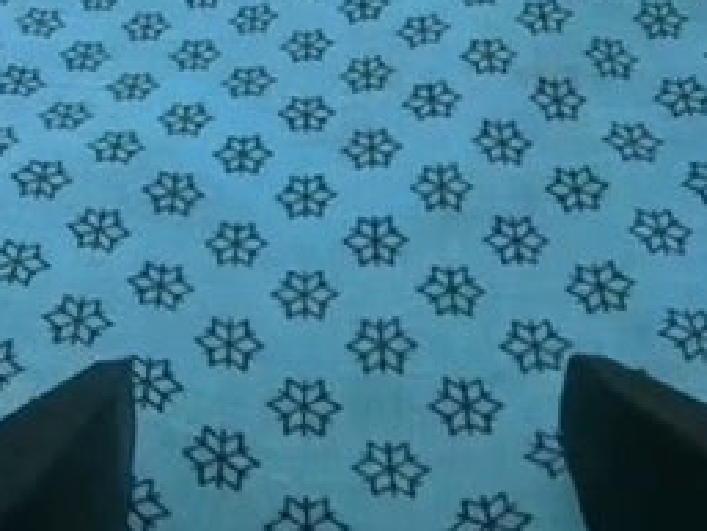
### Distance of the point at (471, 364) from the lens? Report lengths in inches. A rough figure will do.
5 in

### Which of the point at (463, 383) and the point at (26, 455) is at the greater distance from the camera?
The point at (463, 383)

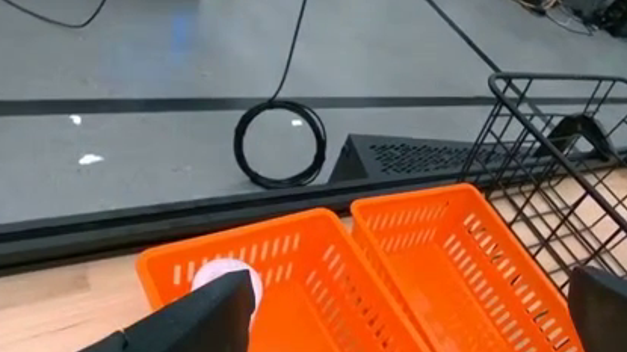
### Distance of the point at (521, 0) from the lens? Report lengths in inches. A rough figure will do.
153 in

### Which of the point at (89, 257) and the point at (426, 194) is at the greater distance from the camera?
The point at (426, 194)

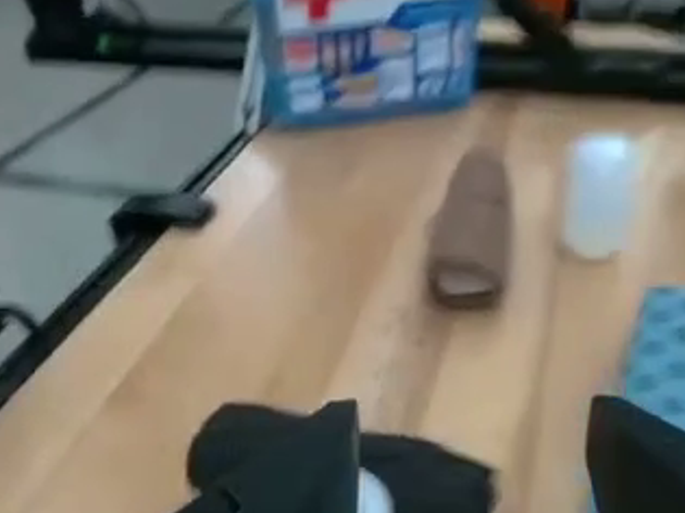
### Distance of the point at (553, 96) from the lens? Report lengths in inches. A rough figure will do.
21 in

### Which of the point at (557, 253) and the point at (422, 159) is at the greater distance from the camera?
The point at (422, 159)

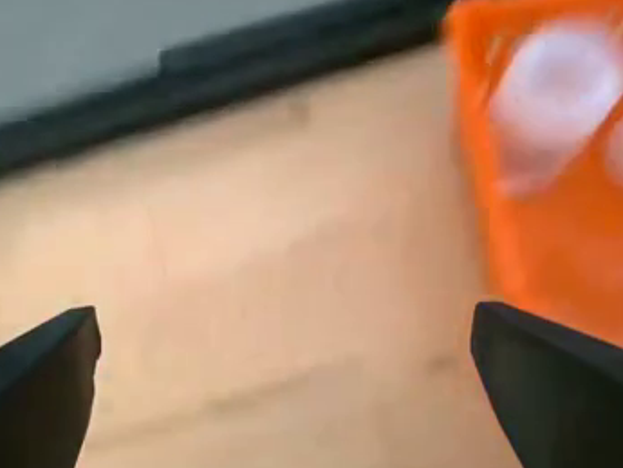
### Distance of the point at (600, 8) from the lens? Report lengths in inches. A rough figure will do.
8 in

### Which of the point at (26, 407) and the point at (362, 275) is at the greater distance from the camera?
The point at (362, 275)

